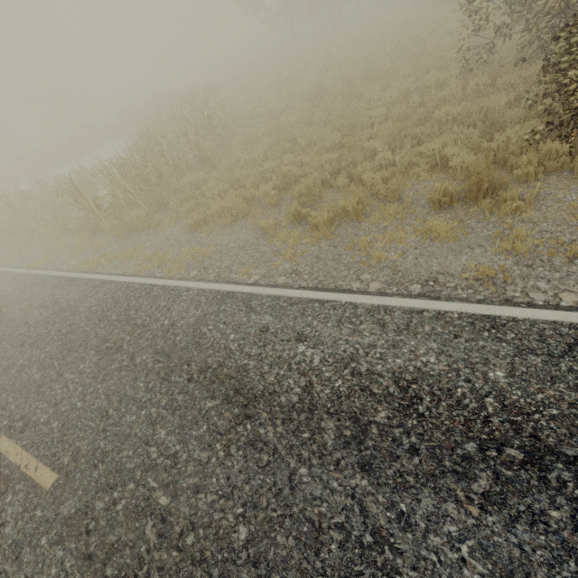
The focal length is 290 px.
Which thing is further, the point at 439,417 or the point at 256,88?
the point at 256,88

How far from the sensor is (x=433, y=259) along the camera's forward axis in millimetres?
4676

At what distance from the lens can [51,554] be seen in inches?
125

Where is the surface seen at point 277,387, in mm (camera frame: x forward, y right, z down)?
(3721, -145, 1273)

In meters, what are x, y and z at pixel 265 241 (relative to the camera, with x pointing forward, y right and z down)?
(6.59, -0.53, -1.08)

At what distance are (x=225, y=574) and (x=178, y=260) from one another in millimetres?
5997

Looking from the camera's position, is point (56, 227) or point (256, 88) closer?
point (56, 227)

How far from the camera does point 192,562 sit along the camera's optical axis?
272cm

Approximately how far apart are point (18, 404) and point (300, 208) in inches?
254

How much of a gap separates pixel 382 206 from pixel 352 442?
455 cm

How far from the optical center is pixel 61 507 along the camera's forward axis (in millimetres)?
3506

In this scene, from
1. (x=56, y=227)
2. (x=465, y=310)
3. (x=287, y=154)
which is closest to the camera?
(x=465, y=310)

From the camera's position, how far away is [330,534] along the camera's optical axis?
8.38 feet

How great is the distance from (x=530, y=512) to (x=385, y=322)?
2194 mm

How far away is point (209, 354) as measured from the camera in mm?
4492

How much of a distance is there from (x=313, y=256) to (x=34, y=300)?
7733 millimetres

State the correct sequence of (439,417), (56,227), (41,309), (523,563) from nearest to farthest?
(523,563)
(439,417)
(41,309)
(56,227)

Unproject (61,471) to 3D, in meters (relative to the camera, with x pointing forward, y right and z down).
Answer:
(3.84, -3.02, 2.43)

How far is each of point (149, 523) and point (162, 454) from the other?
0.67 m

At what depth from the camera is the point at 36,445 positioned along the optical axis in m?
4.28

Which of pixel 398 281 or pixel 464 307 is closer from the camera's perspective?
pixel 464 307

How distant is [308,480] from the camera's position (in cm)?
289

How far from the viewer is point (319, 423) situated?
3.25 metres
